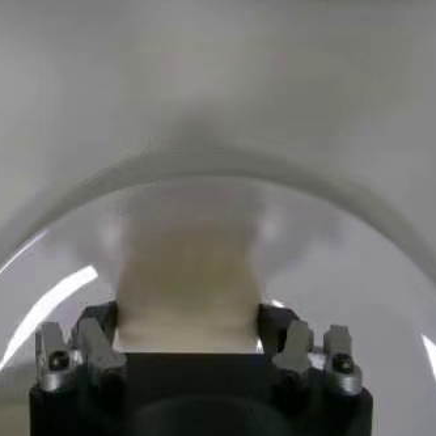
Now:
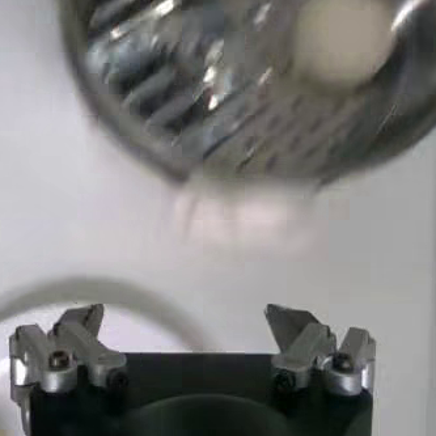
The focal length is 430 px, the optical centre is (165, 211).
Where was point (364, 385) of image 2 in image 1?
on the gripper
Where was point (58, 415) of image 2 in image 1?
on the gripper
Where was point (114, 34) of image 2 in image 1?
out of view
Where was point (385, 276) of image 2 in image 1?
out of view
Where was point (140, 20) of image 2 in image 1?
out of view
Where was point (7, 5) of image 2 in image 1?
out of view
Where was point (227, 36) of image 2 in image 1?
out of view
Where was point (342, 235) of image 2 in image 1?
out of view
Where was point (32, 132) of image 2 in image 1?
out of view
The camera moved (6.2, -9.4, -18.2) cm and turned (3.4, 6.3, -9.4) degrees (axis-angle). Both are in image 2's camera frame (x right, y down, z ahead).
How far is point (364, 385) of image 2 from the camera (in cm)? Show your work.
Match in image 1: it moves with the camera, so can't triangulate
Depth by eye ≈ 15.3 cm
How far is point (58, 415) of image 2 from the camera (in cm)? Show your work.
Match in image 1: it moves with the camera, so can't triangulate
Depth by eye ≈ 13.4 cm
